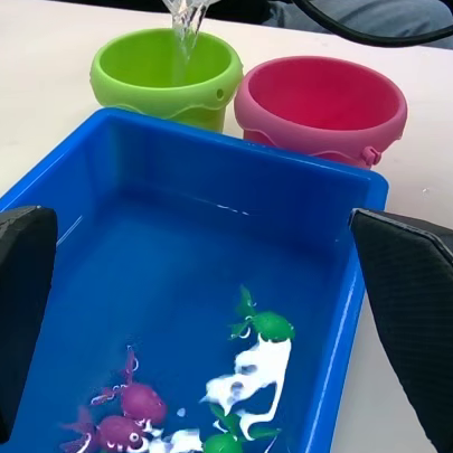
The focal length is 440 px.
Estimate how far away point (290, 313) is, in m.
0.27
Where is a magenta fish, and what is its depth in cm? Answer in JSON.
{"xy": [142, 405], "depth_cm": 22.4}
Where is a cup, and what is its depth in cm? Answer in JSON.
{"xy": [329, 109], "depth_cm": 35.0}
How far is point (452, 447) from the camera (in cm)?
6.7
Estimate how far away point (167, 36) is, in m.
0.38
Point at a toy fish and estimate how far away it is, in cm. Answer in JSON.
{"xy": [272, 327], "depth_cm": 25.6}
